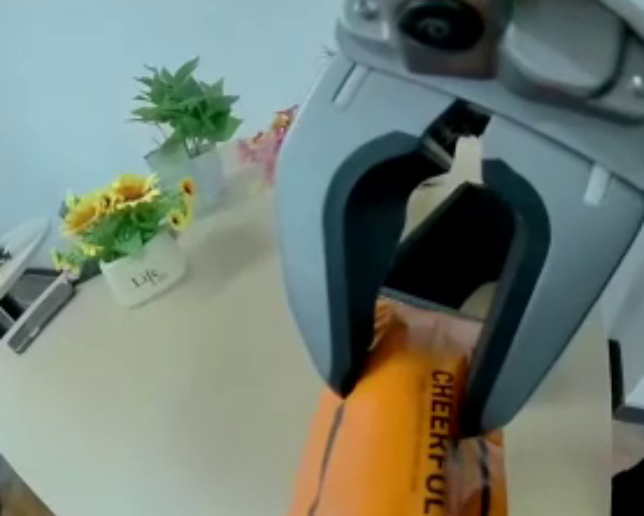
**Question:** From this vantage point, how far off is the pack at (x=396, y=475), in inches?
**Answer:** 3.3 in

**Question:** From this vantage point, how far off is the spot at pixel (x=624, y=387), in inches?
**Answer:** 31.6 in

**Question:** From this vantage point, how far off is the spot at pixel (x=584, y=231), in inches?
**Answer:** 3.1 in

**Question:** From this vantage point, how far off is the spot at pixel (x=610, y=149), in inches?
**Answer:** 2.8 in

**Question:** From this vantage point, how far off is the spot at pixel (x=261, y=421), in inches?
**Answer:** 11.9 in

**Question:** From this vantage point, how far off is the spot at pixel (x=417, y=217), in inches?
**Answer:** 20.4 in

